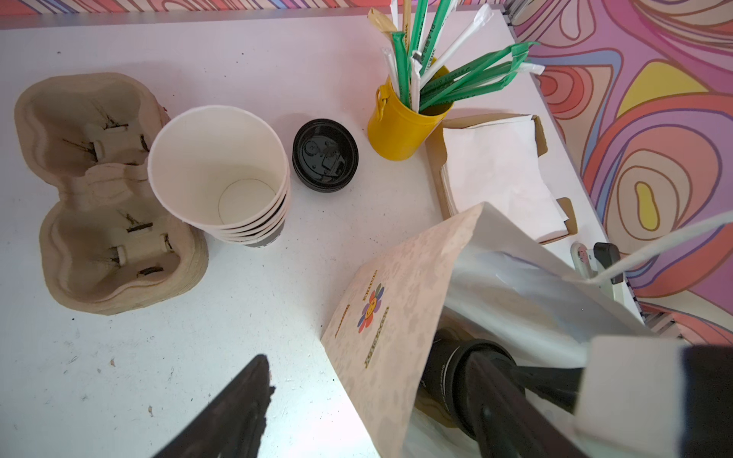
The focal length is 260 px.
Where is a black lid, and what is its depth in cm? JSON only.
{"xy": [324, 145], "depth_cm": 36.7}
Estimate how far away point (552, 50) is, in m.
0.59
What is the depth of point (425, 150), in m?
0.45
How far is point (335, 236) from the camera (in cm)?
37.4
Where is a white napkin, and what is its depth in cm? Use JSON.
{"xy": [490, 170], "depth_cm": 42.8}
